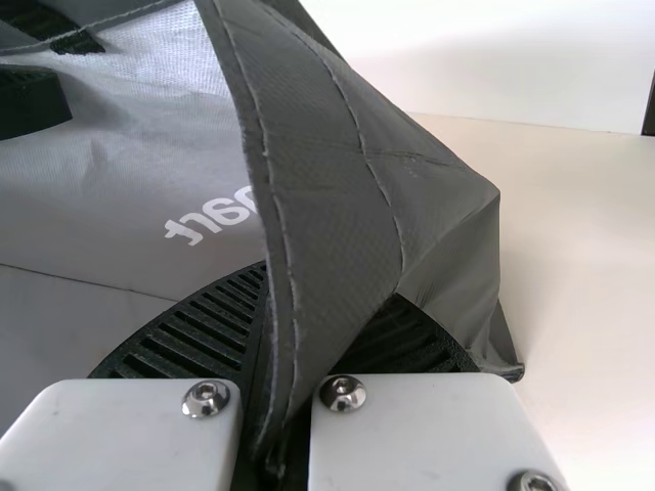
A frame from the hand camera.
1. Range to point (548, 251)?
Roughly 39.6 cm from the viewpoint.
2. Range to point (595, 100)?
Roughly 38.1 cm from the viewpoint.
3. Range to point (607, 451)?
Roughly 31.7 cm from the viewpoint.
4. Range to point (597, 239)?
Roughly 37.8 cm from the viewpoint.
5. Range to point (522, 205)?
Roughly 42.5 cm from the viewpoint.
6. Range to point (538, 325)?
Roughly 37.5 cm from the viewpoint.
